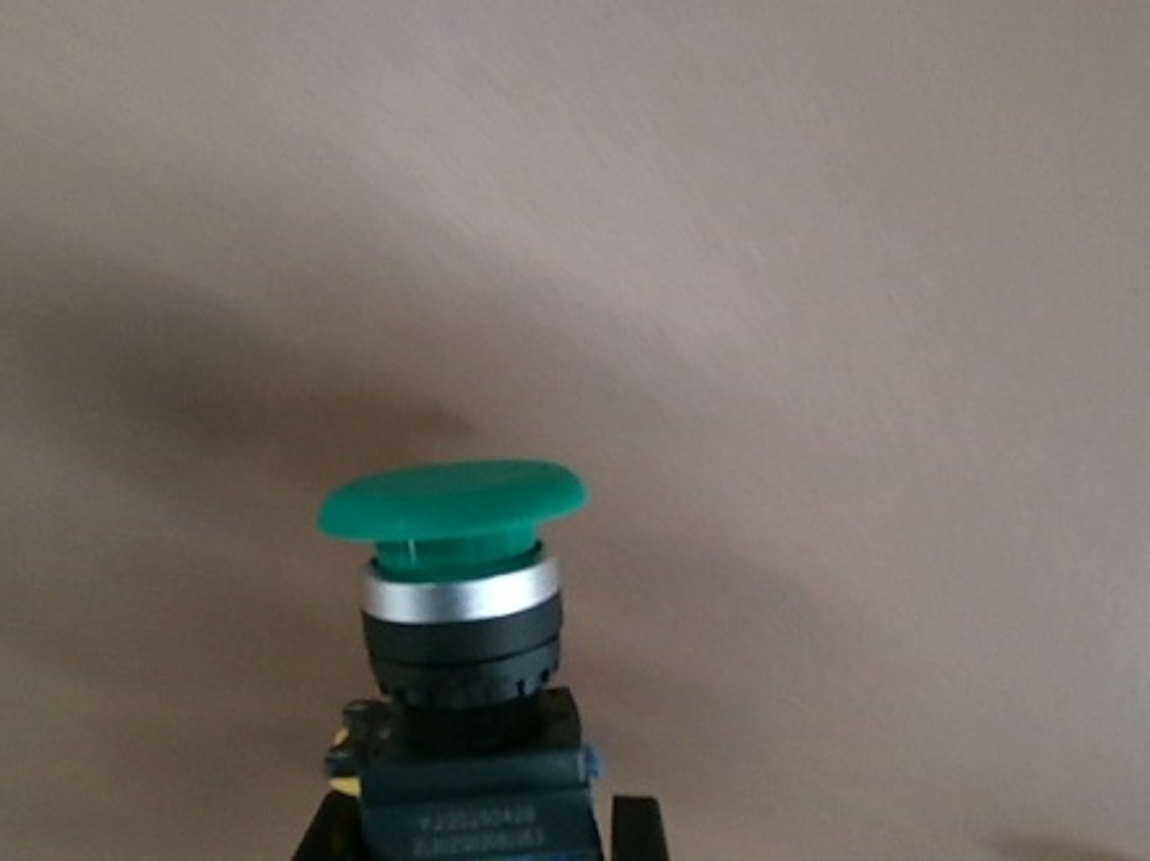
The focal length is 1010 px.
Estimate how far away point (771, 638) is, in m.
0.222
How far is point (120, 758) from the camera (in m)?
0.209
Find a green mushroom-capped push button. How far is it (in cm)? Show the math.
Pixel: (443, 524)
Opposite edges: (330, 533), (573, 511)
Span in pixels = sqrt((573 - 330)^2 + (533 - 511)^2) = 244 px
Actual span: about 3.6 cm
Depth = focal length * actual span / span in pixels = 1010 * 3.6 / 244 = 14.9 cm
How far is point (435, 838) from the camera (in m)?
0.140
